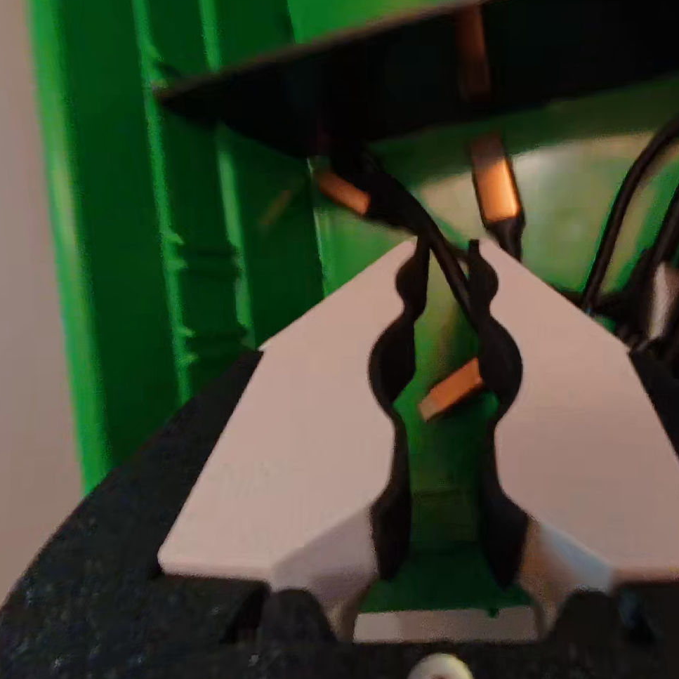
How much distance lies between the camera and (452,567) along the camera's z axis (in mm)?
161

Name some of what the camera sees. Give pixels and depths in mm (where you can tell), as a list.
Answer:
- thin black USB-C cable [427, 235]
- green bin [121, 140]: 141 mm
- plug [493, 185]: 181 mm
- black divider [609, 9]: 122 mm

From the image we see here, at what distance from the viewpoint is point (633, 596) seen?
5.9 cm

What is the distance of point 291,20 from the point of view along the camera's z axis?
0.703 feet

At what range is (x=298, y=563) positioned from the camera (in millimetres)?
68

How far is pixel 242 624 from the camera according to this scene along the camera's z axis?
6.5 centimetres

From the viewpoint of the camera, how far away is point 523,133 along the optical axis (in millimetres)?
185

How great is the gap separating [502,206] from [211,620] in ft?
0.505

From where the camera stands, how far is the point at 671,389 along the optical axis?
81mm

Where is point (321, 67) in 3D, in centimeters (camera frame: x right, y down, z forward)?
(-0.2, -6.9, 14.0)

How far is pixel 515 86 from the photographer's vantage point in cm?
16.4

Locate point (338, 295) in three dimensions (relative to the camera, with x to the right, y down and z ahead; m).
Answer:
(0.002, -0.009, 0.112)
